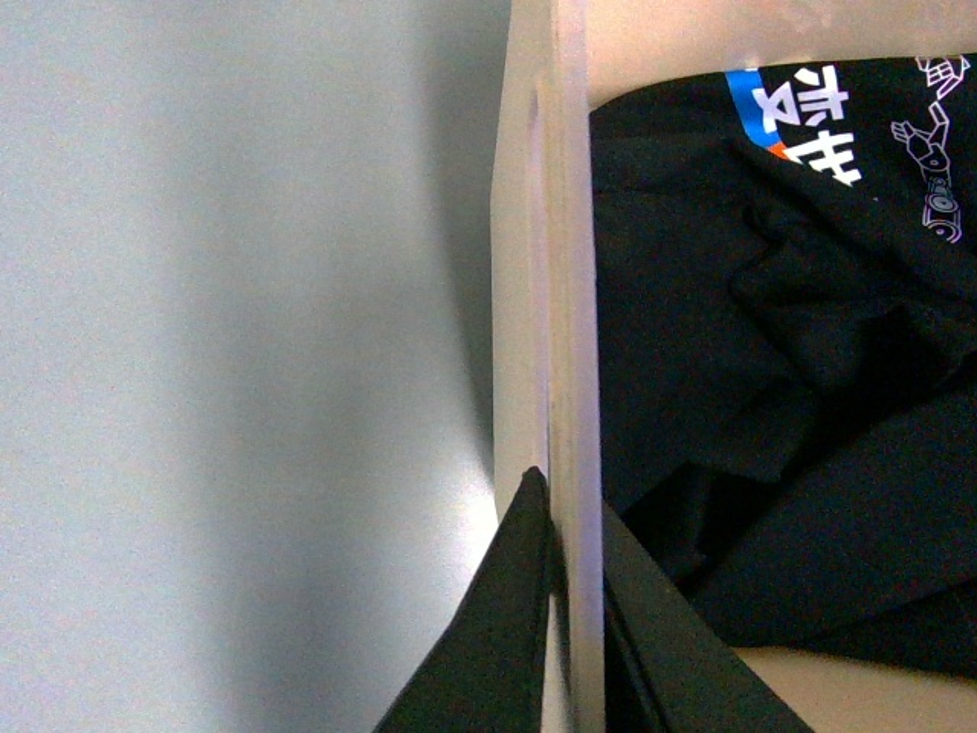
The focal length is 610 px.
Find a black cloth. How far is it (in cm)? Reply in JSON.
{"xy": [788, 304], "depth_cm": 22.2}
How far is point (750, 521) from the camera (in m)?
0.21
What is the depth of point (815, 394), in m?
0.22
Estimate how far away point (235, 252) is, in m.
0.25
